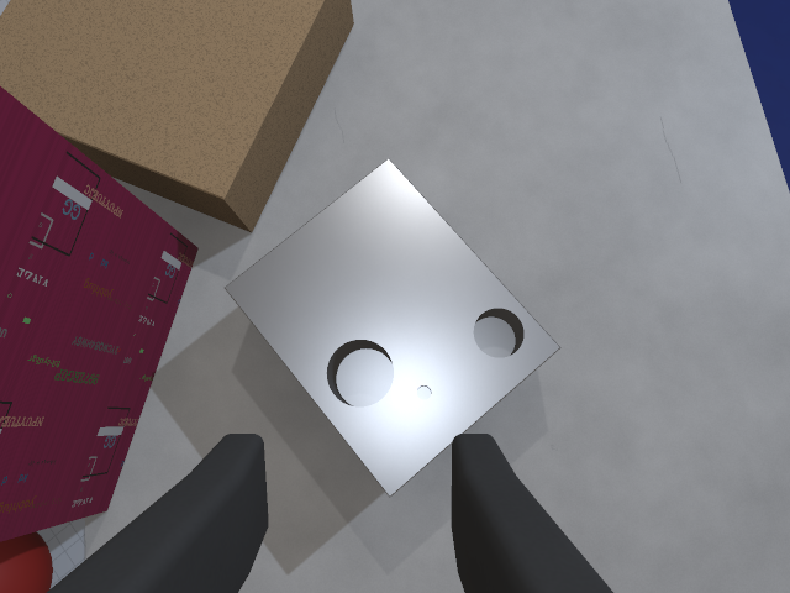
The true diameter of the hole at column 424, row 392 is 0.007 m.
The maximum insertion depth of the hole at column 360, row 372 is 0.036 m.
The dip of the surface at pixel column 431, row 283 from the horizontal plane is 0°.
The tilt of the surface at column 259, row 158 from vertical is 0°.
